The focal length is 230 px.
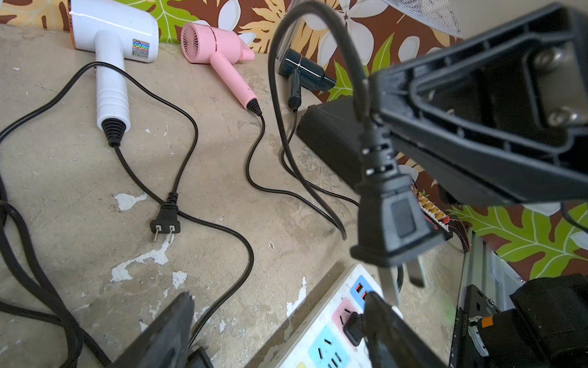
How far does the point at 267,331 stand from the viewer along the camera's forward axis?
0.23 meters

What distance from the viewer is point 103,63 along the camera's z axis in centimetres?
28.0

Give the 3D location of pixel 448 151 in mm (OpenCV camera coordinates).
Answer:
(53, -11, 82)

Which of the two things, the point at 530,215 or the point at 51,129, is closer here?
the point at 51,129

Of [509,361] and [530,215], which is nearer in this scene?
[509,361]

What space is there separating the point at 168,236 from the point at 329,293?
0.609 feet

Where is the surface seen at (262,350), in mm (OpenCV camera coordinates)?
(-30, 146, 219)

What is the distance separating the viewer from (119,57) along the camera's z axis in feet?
1.01

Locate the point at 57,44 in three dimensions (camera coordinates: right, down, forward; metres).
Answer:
(-0.359, -0.198, 0.320)

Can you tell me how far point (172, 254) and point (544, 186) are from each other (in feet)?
0.86

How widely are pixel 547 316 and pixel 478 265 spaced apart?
0.24 metres

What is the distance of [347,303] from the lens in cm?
25.9

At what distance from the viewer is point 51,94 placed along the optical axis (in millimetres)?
267

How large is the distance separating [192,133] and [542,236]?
735 millimetres

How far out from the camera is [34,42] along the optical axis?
0.30 metres

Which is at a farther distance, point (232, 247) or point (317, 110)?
point (317, 110)

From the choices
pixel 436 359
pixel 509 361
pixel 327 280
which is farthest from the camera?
pixel 509 361

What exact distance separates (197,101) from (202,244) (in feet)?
0.84

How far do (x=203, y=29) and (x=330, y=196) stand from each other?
390 mm

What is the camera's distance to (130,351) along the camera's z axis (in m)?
0.06

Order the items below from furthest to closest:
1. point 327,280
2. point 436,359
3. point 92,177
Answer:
point 327,280
point 92,177
point 436,359

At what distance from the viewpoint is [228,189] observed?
0.31 m

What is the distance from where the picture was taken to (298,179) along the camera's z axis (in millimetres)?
393
